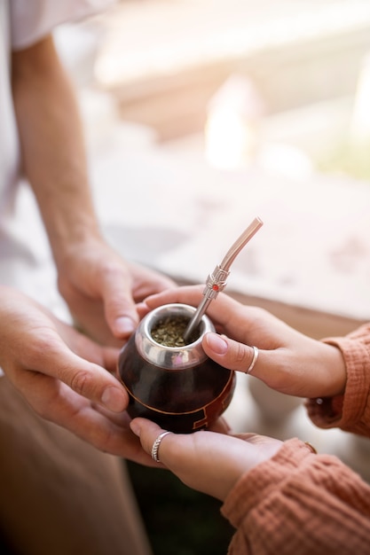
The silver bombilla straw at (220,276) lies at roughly 24.0 in from the camera.
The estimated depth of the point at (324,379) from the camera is 25.5 in.
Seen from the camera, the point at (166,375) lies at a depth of 23.7 in.
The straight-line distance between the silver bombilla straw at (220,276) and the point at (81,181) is 12.0 in.
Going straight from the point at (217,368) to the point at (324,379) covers 3.7 in.
